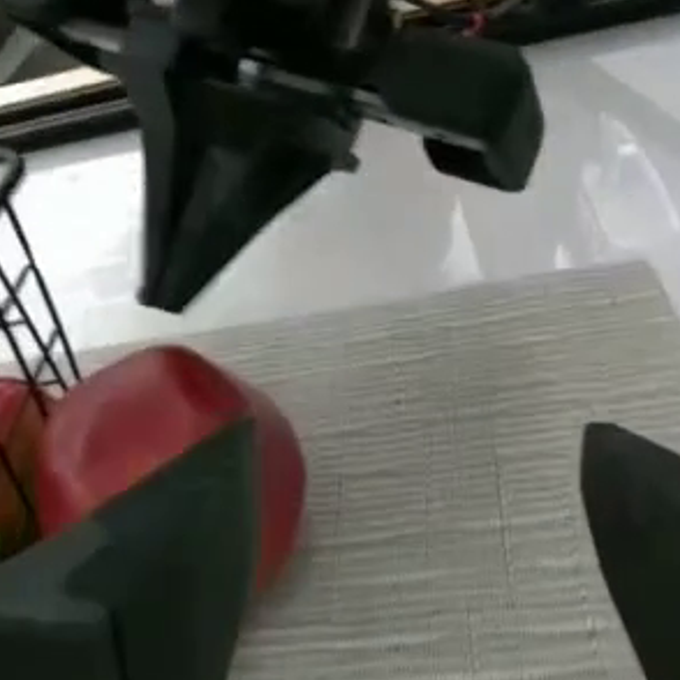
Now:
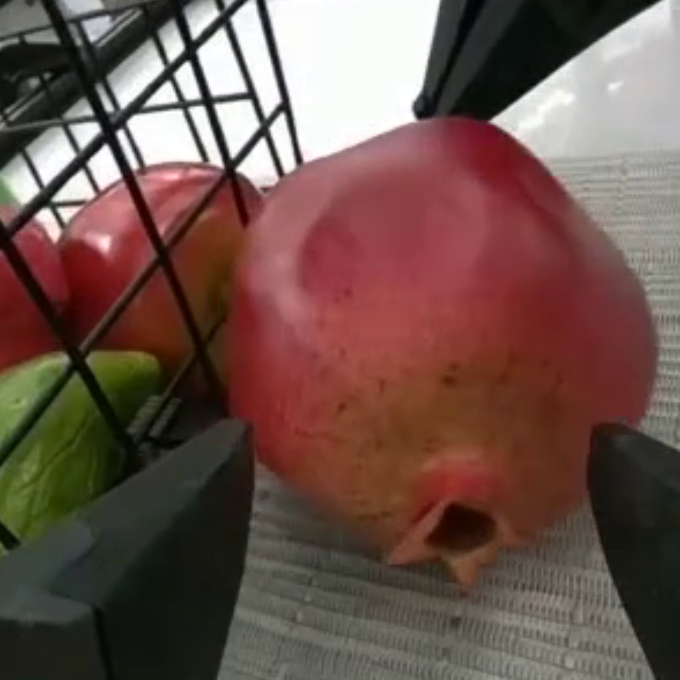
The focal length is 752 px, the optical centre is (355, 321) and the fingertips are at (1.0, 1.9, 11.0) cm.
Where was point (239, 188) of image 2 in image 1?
[39, 396]
